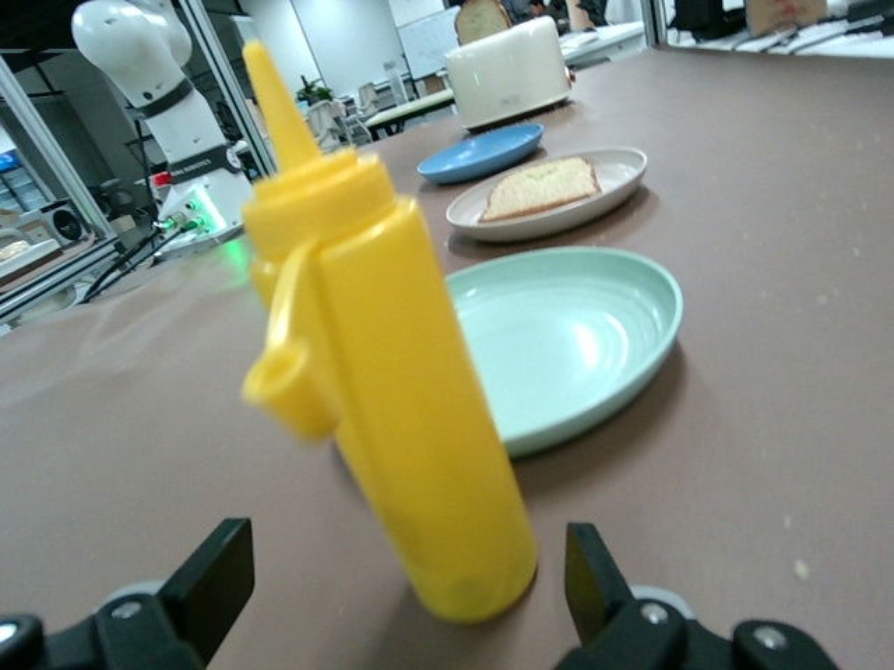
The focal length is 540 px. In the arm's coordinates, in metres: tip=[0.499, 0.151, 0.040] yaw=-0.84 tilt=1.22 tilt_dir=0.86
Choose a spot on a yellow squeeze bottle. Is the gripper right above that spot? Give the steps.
Yellow squeeze bottle: pixel (365, 362)
Where the gripper would land: (415, 534)
Gap right in the picture: about 0.013 m, ignoring height (the point only appears left of the landing spot because of the viewpoint)
Gap up in the picture: about -0.009 m, ignoring height (the point only appears above the landing spot because of the viewpoint)
Picture right, in the arm's axes = (cos(yaw), sin(yaw)) = (cos(-0.84), sin(-0.84)) = (0.667, -0.745)
Picture up, in the arm's axes = (-sin(yaw), cos(yaw)) = (0.745, 0.667)
Move = gap right * picture right + gap up * picture up = 0.013 * (0.667, -0.745) + (-0.009) * (0.745, 0.667) = (0.002, -0.016) m
New position = tip + move = (0.499, 0.151) + (0.002, -0.016) = (0.501, 0.135) m
Length of the move = sqrt(0.002^2 + (-0.016)^2) = 0.016 m
Lined up (within 0.02 m)? 0.016 < 0.02, so yes
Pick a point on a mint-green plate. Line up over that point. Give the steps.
Mint-green plate: pixel (569, 327)
Where the gripper would land: (415, 534)
Gap right in the picture: about 0.074 m
Gap up in the picture: about 0.169 m
Picture right, in the arm's axes = (cos(yaw), sin(yaw)) = (cos(-0.84), sin(-0.84)) = (0.667, -0.745)
Picture up, in the arm's axes = (-sin(yaw), cos(yaw)) = (0.745, 0.667)
Move = gap right * picture right + gap up * picture up = 0.074 * (0.667, -0.745) + 0.169 * (0.745, 0.667) = (0.175, 0.058) m
New position = tip + move = (0.499, 0.151) + (0.175, 0.058) = (0.674, 0.209) m
Length of the move = sqrt(0.175^2 + 0.058^2) = 0.184 m
Lined up before the move (within 0.02 m)? 0.184 >= 0.02, so no
